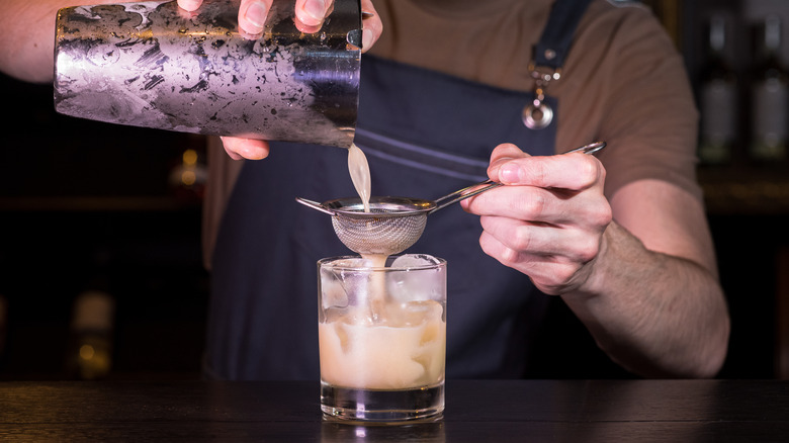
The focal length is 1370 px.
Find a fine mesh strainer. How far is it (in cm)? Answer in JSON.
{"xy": [397, 217], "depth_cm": 90.1}
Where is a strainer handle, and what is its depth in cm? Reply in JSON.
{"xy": [494, 184], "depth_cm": 89.6}
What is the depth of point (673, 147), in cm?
117.7
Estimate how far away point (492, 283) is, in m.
1.187
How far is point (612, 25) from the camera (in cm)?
123.4
